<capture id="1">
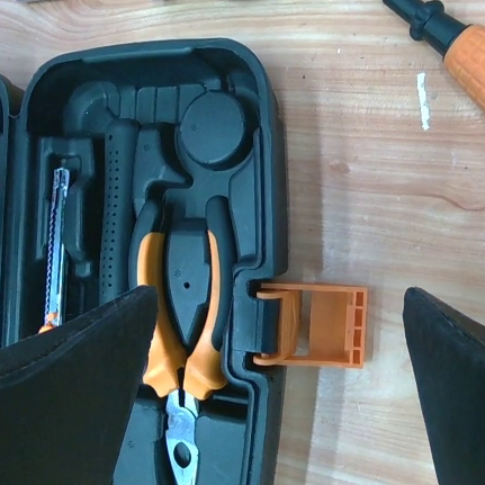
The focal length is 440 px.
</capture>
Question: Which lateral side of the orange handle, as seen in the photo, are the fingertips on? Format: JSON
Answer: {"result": "right"}

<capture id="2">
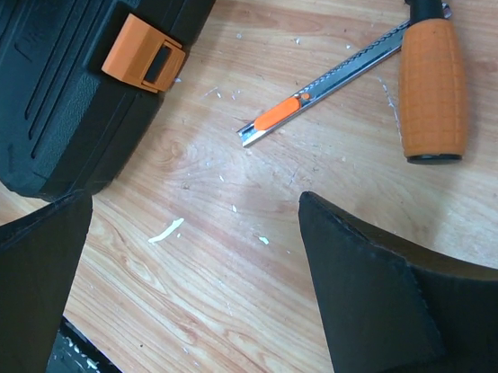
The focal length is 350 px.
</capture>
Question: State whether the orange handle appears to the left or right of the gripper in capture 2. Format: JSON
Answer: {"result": "right"}

